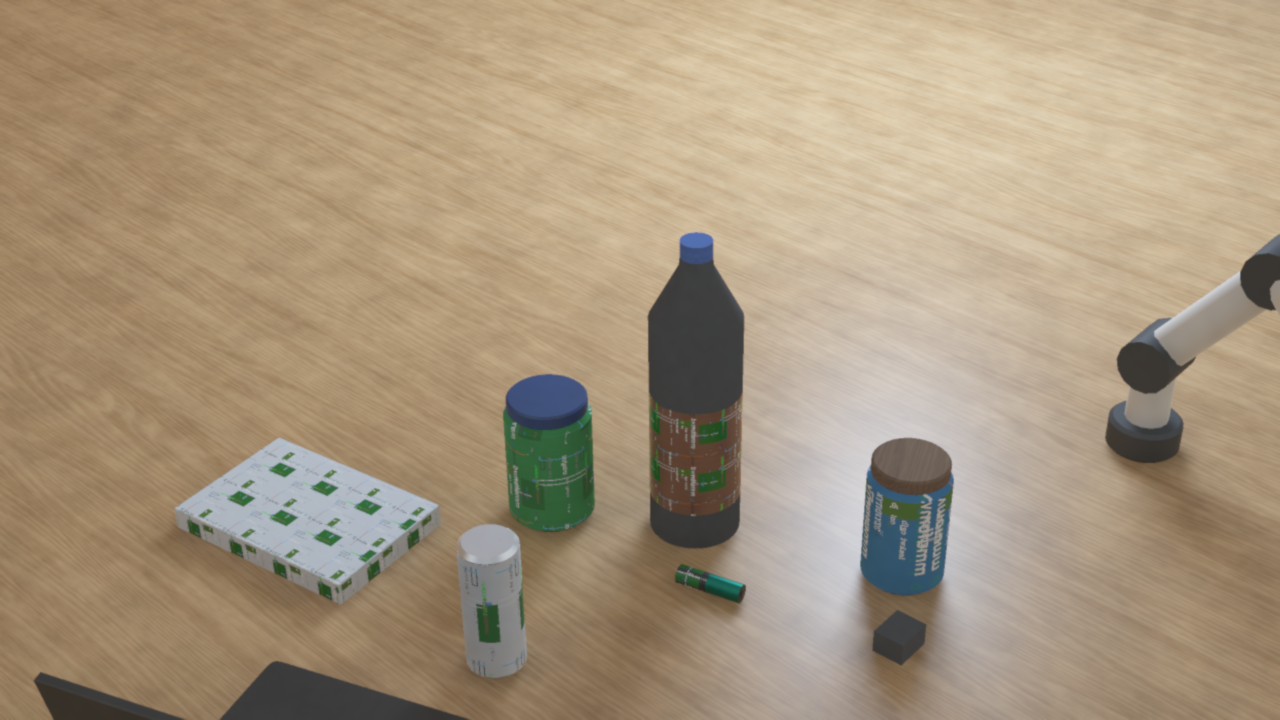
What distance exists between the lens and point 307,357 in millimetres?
1914

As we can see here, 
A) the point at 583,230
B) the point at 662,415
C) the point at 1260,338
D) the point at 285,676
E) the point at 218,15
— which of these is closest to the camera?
the point at 285,676

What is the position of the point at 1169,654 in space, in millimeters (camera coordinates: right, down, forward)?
(466, 259, 1475)

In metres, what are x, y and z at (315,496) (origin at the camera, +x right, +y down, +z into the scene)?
(-0.319, 0.134, 1.648)

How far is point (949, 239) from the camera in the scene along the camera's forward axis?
2136 mm

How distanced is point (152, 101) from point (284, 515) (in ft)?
3.746

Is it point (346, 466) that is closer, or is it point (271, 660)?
point (271, 660)

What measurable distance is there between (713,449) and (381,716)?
1.266 feet

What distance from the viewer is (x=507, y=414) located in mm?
1595

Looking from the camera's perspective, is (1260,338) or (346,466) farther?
(1260,338)

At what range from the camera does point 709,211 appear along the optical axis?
2.211 metres

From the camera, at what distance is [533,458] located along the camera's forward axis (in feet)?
5.193

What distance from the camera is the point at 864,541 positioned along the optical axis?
154.5 centimetres

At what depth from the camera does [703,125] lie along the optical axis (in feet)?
8.021

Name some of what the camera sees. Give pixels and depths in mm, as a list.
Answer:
- bottle (695, 402): 1520 mm
- jar (906, 516): 1492 mm

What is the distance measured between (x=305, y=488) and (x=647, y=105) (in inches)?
41.23

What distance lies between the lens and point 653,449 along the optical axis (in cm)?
157.9

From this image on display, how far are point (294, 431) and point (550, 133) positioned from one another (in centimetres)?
79.4
